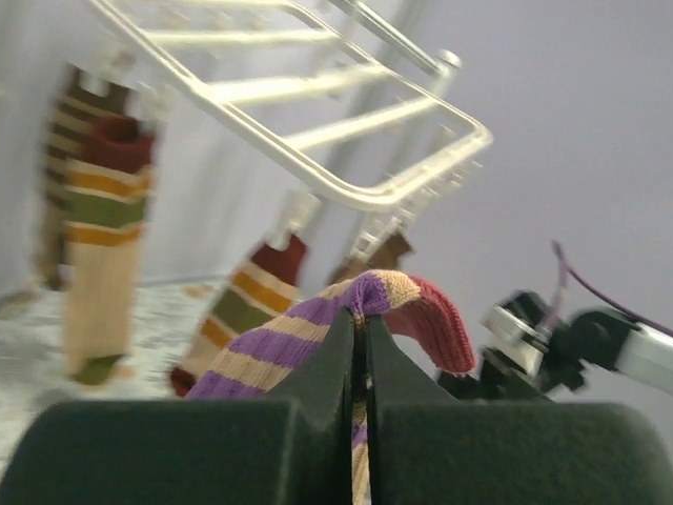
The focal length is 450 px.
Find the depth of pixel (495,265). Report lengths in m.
0.868
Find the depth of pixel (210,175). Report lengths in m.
0.834
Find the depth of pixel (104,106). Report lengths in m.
0.468
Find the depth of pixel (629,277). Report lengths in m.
0.742
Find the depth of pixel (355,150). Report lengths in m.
1.034
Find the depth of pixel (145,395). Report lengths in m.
0.616
